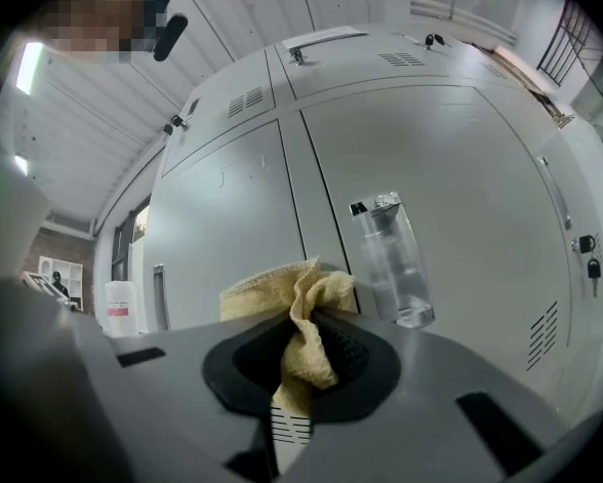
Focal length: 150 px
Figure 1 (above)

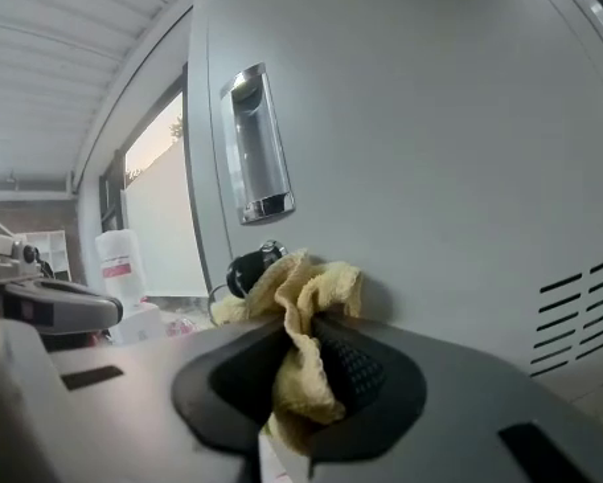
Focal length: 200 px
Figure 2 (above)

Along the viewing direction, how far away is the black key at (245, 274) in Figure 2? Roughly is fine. 112 mm
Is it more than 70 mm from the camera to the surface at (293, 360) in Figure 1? yep
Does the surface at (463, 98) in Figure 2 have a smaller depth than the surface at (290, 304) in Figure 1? yep
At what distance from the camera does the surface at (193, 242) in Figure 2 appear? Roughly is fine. 1416 mm
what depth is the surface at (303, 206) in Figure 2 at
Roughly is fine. 108 mm
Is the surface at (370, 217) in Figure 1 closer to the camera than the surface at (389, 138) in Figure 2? nope
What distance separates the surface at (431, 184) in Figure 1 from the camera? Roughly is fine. 102 mm
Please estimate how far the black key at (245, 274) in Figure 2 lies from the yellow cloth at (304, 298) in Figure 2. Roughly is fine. 36 mm
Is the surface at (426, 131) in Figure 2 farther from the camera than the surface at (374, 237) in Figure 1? nope
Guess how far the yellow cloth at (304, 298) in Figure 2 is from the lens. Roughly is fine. 104 mm
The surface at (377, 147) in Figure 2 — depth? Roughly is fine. 85 mm
